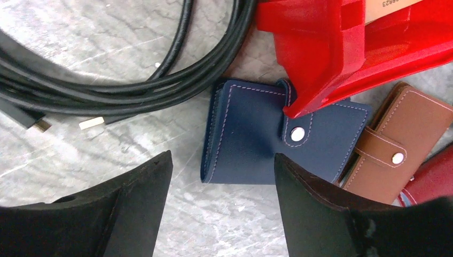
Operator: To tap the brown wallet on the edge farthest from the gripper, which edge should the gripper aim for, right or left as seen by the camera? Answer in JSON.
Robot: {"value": "right"}
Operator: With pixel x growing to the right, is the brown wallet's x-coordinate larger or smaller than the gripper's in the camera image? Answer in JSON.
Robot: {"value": "larger"}
